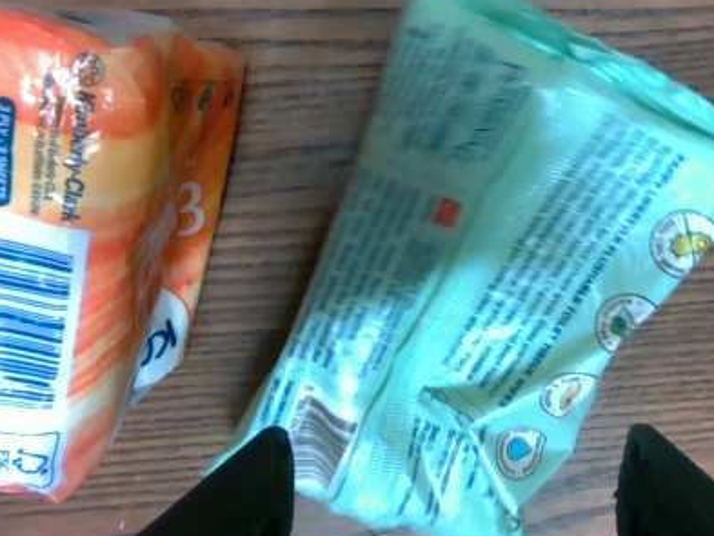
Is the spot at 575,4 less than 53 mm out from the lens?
No
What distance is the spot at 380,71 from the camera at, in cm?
The spot at 380,71 sits about 12.5 cm away.
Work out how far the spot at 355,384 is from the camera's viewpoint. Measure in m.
Estimated at 0.105 m.
